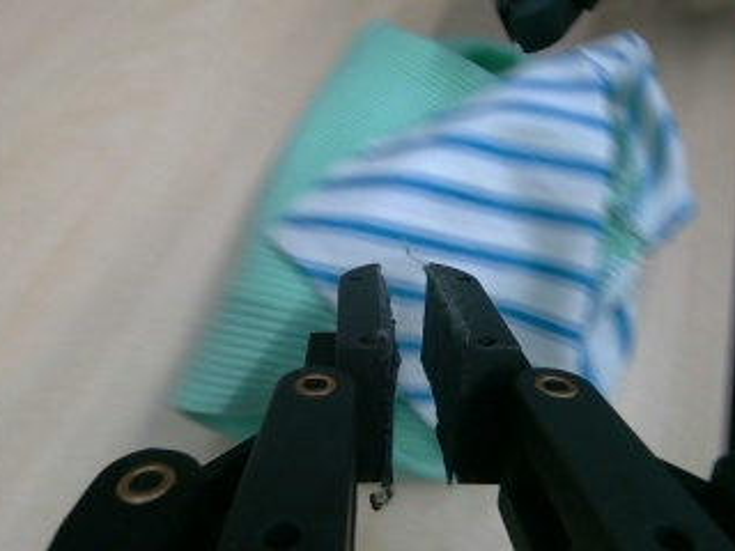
How far away from the viewer does the spot at pixel <676, 379> sit?
a. 167 mm
b. 115 mm
a. 167 mm
How far away from the viewer does the spot at pixel <281, 104> sit?
a. 307 mm
b. 197 mm
b. 197 mm
How far away from the viewer does the spot at pixel <260, 193> sit?
a. 581 mm
b. 322 mm
c. 178 mm
d. 1051 mm
c. 178 mm
